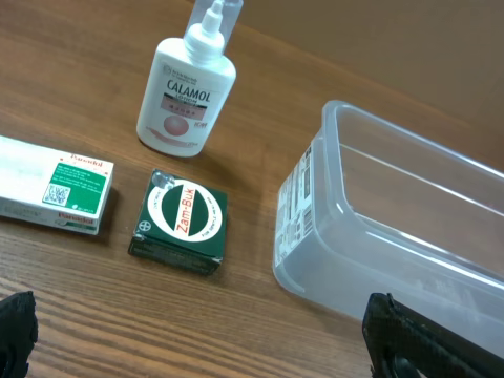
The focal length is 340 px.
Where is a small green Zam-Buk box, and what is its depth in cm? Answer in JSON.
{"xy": [179, 231], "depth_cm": 23.0}
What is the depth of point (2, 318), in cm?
8.0
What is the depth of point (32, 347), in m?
0.09
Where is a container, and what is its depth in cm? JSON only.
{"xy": [407, 224], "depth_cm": 33.6}
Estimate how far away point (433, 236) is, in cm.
34.0
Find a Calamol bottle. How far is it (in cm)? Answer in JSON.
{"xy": [193, 74], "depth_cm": 24.4}
